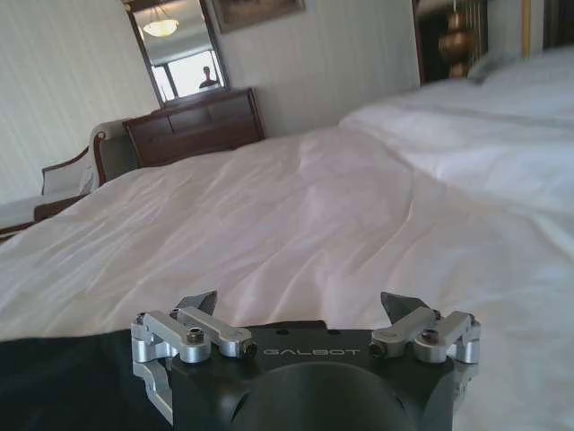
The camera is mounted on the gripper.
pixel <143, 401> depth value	32 centimetres
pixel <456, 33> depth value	206 centimetres
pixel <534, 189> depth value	44 centimetres
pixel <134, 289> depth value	53 centimetres
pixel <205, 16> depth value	313 centimetres
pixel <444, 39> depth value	213 centimetres
